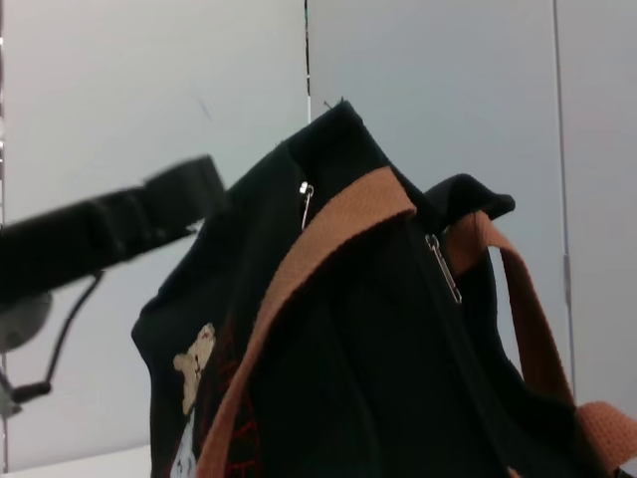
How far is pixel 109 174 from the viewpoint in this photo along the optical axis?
2.176 ft

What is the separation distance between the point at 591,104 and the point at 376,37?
0.262 metres

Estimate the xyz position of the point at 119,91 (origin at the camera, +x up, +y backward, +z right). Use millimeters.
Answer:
(164, -669, -226)

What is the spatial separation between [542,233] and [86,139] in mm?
477

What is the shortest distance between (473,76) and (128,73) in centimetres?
37.2

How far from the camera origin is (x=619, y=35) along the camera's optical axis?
51.5 cm

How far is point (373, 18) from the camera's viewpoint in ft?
2.269

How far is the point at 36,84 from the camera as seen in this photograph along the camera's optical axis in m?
0.628

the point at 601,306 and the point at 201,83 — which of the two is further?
the point at 201,83

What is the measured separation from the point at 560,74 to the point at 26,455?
658 mm

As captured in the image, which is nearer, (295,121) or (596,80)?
(596,80)

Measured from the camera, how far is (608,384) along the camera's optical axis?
20.48 inches

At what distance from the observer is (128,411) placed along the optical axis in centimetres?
69.8

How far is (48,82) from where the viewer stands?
2.080ft

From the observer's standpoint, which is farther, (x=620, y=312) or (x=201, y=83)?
(x=201, y=83)

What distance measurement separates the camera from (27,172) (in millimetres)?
626

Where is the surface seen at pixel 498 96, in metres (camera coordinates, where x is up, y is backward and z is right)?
(0.140, -0.589, 0.168)
